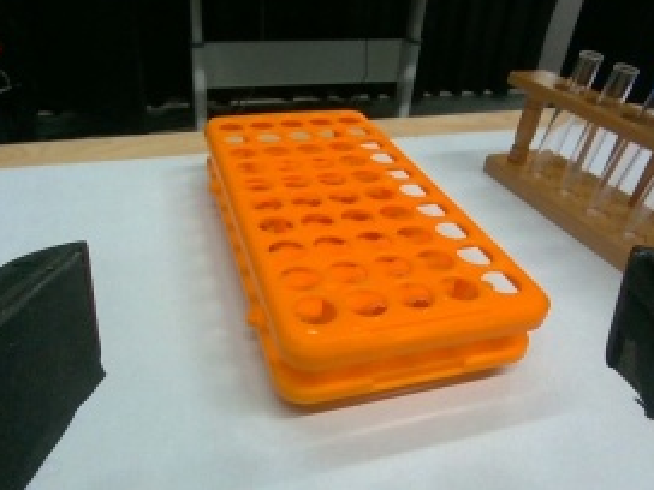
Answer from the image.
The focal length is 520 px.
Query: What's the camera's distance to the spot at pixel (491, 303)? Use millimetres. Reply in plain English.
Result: From where the picture was taken, the spot at pixel (491, 303) is about 229 mm away.
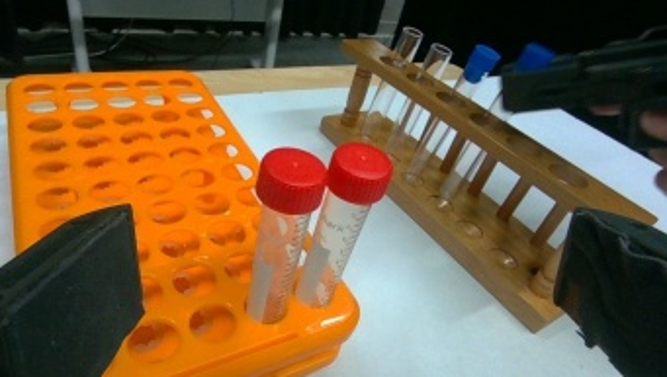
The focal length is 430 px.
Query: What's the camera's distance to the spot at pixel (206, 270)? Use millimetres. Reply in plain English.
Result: From where the picture was taken, the spot at pixel (206, 270) is about 179 mm away.
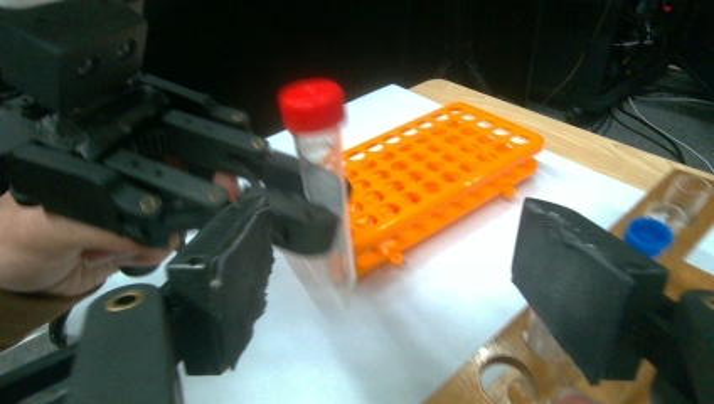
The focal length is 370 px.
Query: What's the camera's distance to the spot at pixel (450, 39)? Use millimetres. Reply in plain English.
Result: From where the picture was taken, the spot at pixel (450, 39) is about 1499 mm away.
